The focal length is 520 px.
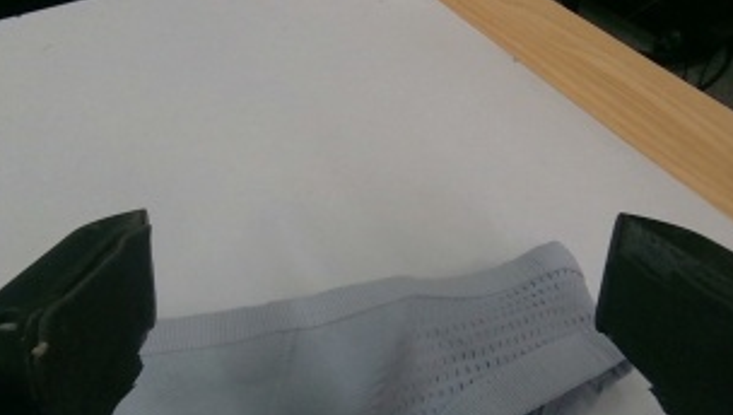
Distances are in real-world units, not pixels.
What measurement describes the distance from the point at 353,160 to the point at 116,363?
0.190m

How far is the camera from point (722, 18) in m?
1.295

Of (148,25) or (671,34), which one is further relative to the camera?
(671,34)

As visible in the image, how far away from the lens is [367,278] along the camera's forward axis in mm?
211

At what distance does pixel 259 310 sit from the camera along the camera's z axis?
0.189m

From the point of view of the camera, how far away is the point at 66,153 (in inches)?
9.74

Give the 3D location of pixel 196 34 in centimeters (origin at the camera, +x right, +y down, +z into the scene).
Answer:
(-10.6, -10.7, 31.7)

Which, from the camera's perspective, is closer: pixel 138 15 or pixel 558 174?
pixel 558 174

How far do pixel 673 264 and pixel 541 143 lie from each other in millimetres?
198

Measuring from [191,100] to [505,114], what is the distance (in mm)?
168

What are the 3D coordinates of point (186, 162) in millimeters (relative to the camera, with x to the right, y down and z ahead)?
(-88, -22, 248)

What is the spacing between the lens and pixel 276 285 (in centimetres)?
20.7

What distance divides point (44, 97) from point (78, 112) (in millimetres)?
26

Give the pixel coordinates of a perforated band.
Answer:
(488,343)

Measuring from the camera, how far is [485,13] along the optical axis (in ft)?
1.228

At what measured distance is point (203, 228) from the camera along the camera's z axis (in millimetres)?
223

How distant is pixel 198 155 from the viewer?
252 mm

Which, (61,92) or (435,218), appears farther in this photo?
(61,92)
